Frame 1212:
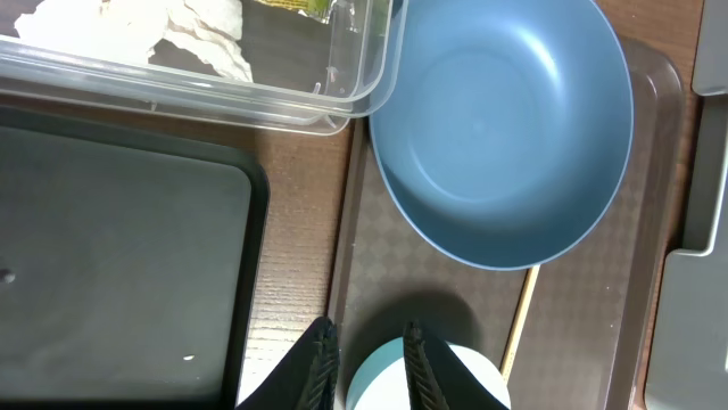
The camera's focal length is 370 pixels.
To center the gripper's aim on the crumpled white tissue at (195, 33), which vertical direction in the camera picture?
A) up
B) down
A
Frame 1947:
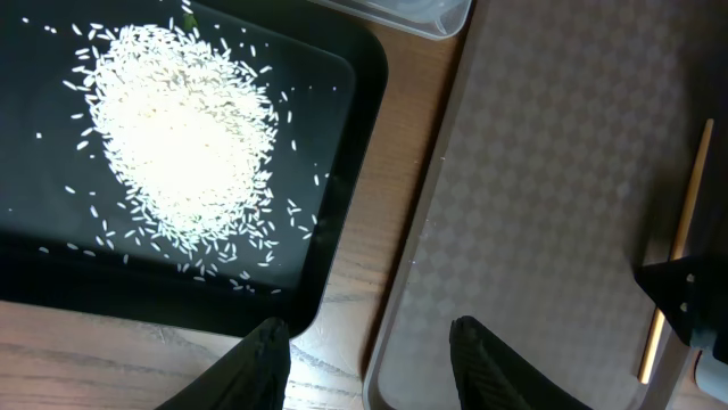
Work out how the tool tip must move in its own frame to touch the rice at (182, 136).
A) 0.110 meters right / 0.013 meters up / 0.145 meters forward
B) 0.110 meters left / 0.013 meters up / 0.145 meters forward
B
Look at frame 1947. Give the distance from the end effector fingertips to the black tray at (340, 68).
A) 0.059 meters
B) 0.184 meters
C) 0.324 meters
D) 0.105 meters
B
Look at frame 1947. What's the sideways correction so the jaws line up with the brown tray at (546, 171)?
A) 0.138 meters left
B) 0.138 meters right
B
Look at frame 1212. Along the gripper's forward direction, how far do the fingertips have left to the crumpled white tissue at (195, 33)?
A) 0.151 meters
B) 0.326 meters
A
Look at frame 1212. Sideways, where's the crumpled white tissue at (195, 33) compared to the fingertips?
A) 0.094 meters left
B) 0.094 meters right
A
